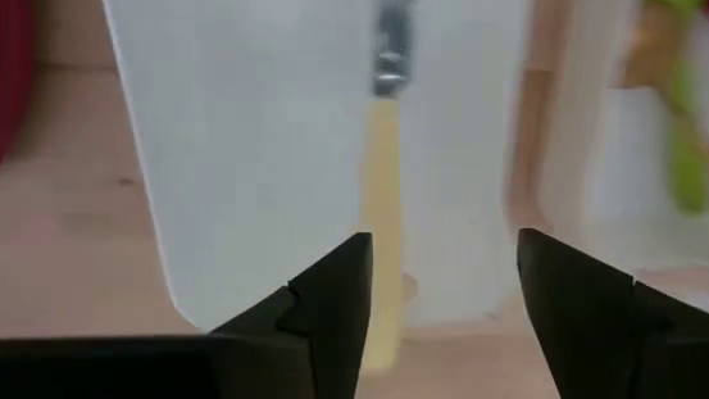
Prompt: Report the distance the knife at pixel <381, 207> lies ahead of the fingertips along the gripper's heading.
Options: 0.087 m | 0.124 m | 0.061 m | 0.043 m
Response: 0.124 m

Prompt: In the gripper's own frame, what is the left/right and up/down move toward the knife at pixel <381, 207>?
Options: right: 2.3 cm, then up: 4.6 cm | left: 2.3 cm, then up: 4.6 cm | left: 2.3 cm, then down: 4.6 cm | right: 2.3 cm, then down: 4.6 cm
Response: left: 2.3 cm, then down: 4.6 cm

